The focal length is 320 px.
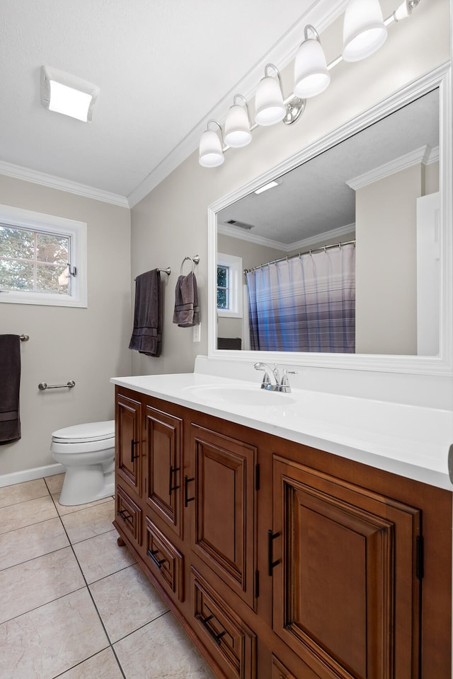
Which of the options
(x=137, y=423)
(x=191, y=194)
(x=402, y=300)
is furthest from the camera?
(x=191, y=194)

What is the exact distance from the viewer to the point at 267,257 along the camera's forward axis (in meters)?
1.56

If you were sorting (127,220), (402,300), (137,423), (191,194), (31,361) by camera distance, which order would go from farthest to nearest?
1. (127,220)
2. (31,361)
3. (191,194)
4. (137,423)
5. (402,300)

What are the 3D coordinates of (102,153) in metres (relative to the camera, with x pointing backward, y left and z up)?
(-2.25, 0.86, 1.29)

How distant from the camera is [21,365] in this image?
8.08 feet

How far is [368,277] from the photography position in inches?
44.9

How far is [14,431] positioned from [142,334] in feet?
3.81

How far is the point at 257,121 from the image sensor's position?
1367 mm

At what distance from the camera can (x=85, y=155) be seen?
7.46ft

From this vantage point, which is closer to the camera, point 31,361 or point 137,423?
point 137,423

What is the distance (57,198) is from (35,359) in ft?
4.29

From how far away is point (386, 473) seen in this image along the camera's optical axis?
0.55m

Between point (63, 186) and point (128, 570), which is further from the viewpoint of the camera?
point (63, 186)

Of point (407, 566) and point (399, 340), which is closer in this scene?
point (407, 566)

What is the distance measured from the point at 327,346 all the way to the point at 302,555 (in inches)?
30.3

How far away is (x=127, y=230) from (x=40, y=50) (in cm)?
157

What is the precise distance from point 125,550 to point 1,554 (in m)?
0.62

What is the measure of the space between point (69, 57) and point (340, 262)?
1.56m

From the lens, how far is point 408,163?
1.03m

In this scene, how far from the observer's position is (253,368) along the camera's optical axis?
159 cm

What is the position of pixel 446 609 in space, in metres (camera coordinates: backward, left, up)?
(-0.47, -0.32, -0.39)

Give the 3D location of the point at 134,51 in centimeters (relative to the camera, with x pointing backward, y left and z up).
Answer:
(-147, 42, 131)

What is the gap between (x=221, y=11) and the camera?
129 cm
